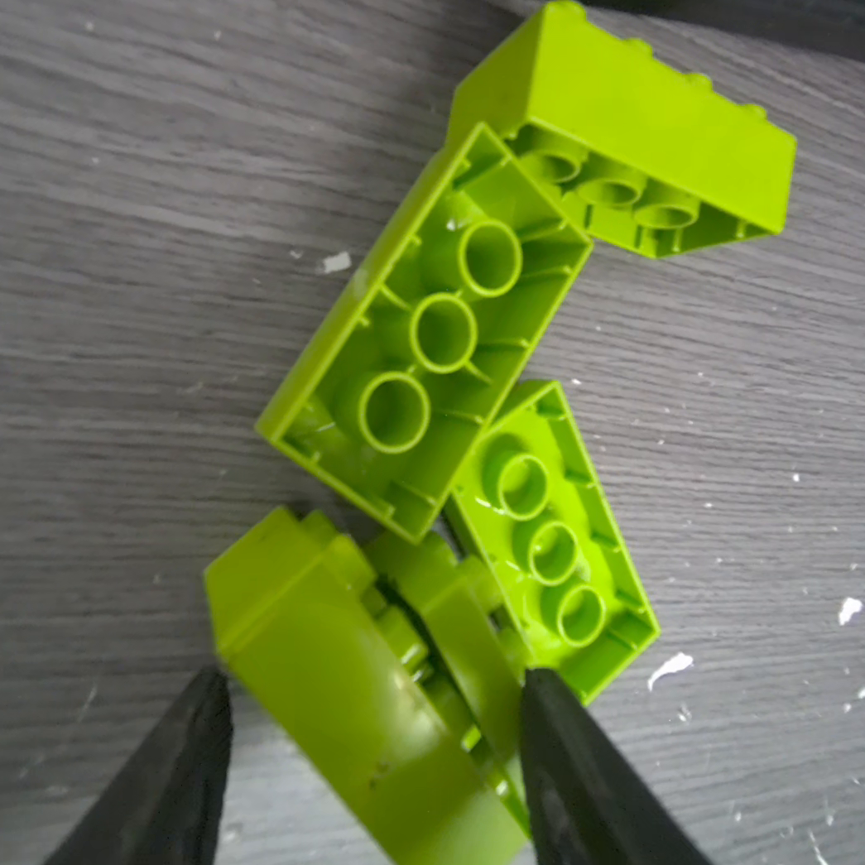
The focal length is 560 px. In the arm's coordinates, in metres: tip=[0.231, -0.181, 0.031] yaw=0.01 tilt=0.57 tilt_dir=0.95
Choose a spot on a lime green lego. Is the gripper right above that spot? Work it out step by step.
Lime green lego: at (665, 167)
Where the gripper would land: (363, 709)
Error right in the picture ≈ 0.054 m
Error up in the picture ≈ 0.088 m
Picture right, in the arm's axes = (cos(yaw), sin(yaw)) = (cos(0.01), sin(0.01)) = (1.000, 0.010)
Picture up, in the arm's axes = (-sin(yaw), cos(yaw)) = (-0.010, 1.000)
Move = error right * picture right + error up * picture up = 0.054 * (1.000, 0.010) + 0.088 * (-0.010, 1.000) = (0.053, 0.089) m
New position = tip + move = (0.231, -0.181) + (0.053, 0.089) = (0.284, -0.092) m
Length of the move = sqrt(0.053^2 + 0.089^2) = 0.104 m
Lined up (within 0.02 m)? 0.104 >= 0.02, so no
